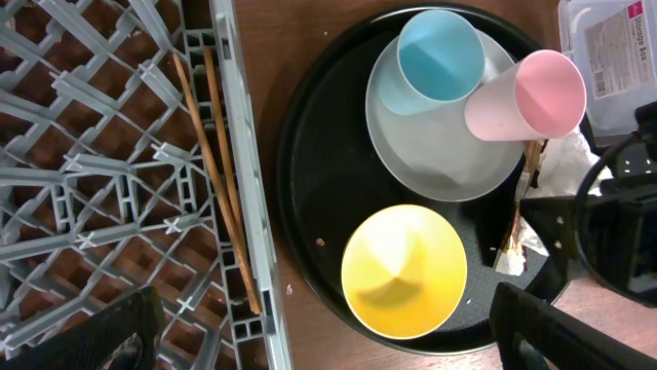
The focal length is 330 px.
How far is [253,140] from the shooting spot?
0.252m

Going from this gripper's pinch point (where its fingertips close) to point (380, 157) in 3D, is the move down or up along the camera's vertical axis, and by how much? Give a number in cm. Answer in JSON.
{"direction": "up", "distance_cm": 6.1}

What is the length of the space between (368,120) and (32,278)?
316 mm

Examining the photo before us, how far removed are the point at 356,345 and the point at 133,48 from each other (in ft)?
1.177

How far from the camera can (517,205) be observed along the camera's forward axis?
0.341 metres

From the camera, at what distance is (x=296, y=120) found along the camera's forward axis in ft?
1.066

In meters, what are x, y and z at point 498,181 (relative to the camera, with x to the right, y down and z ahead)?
(0.180, -0.005, 0.353)

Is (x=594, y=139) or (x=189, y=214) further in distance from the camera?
(x=594, y=139)

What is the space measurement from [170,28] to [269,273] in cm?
24.7

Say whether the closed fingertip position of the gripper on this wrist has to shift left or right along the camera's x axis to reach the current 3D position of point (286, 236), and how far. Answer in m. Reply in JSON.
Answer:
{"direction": "left", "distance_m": 0.039}

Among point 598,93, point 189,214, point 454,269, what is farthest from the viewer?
point 598,93

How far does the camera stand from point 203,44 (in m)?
0.303

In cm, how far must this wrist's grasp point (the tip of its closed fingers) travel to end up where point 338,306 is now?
24.0

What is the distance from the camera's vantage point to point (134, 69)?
0.993 ft

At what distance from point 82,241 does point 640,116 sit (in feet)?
1.270

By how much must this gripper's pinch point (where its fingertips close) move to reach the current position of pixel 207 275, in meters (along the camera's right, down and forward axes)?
(-0.105, 0.045, 0.196)

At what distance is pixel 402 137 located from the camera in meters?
0.351

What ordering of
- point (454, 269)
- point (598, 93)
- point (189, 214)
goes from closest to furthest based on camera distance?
point (189, 214), point (454, 269), point (598, 93)

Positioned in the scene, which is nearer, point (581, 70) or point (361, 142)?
point (361, 142)

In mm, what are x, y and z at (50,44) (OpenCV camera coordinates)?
(-241, -122, 286)

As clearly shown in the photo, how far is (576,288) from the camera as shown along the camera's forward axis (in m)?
0.394

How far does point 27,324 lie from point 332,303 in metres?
0.227

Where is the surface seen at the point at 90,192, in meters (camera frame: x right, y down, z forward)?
(-0.210, 0.006, 0.291)

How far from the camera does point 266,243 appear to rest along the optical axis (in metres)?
0.232

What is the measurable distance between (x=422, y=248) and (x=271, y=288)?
180mm

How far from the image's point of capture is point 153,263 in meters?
0.306

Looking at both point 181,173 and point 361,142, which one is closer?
point 181,173
